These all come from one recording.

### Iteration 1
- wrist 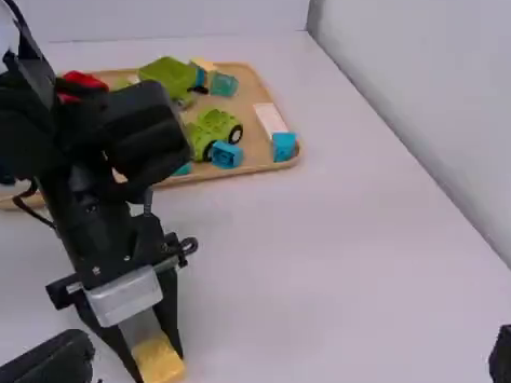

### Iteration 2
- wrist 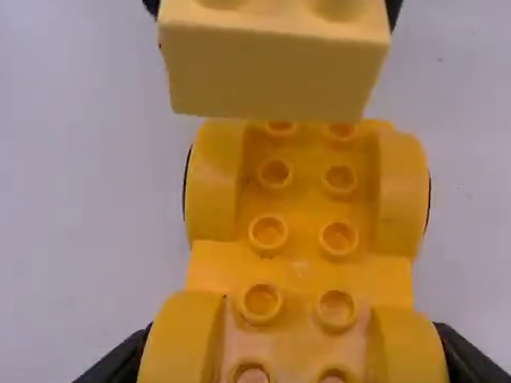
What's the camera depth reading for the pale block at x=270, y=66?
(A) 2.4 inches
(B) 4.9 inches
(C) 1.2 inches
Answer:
(A) 2.4 inches
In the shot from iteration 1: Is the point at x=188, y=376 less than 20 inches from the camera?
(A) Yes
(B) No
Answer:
(A) Yes
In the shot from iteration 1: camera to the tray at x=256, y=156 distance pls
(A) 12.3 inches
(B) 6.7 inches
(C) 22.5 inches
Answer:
(C) 22.5 inches
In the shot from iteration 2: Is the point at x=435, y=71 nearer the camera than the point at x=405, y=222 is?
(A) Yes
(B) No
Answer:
(B) No
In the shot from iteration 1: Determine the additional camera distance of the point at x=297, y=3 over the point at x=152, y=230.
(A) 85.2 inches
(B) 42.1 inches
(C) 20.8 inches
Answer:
(C) 20.8 inches
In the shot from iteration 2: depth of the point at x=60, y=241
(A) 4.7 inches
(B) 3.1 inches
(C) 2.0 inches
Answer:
(A) 4.7 inches
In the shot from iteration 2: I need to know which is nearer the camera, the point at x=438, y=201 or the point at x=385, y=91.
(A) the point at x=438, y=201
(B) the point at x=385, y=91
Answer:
(A) the point at x=438, y=201
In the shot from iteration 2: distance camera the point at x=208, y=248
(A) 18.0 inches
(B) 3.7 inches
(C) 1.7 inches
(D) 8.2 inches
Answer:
(B) 3.7 inches
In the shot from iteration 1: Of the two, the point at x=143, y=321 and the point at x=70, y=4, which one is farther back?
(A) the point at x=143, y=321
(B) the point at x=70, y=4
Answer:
(B) the point at x=70, y=4
